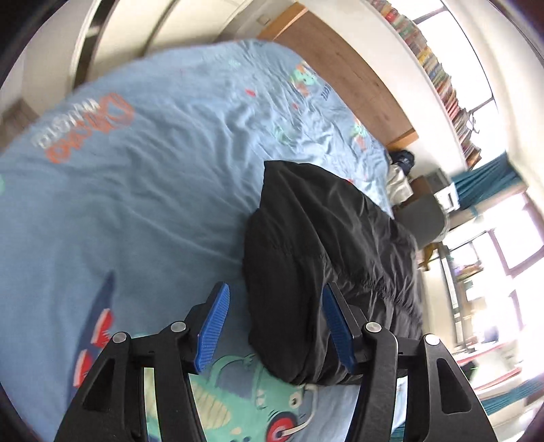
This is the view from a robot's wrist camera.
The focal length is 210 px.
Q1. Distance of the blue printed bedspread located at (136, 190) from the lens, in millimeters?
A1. approx. 252 mm

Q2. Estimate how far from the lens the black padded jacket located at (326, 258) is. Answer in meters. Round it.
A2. approx. 0.24 m

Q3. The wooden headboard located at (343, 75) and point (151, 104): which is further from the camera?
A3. the wooden headboard located at (343, 75)

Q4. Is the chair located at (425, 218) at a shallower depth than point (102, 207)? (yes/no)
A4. no

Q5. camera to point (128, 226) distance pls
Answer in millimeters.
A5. approx. 230 mm

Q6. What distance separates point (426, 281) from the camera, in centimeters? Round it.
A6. approx. 185 cm

